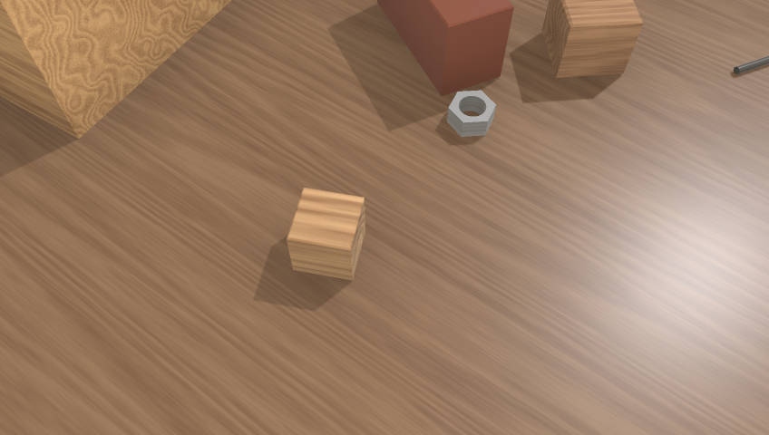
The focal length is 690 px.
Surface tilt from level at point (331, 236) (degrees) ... 0
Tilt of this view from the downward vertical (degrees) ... 33
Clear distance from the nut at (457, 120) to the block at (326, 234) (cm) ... 6.7
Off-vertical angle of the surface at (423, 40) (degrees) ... 0
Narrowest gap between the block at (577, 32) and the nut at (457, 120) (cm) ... 4.2
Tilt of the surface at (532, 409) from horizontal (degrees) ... 0
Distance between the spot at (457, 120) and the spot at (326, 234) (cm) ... 9.3
